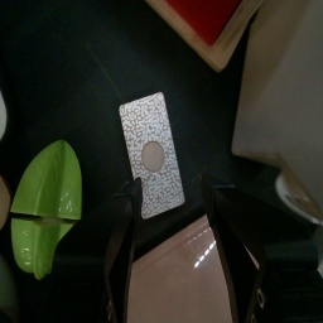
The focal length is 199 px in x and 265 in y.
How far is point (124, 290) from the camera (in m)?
0.100
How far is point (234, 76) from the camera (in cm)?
18.7
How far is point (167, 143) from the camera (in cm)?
15.5
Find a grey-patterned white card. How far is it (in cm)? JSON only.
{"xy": [152, 158], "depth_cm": 15.4}
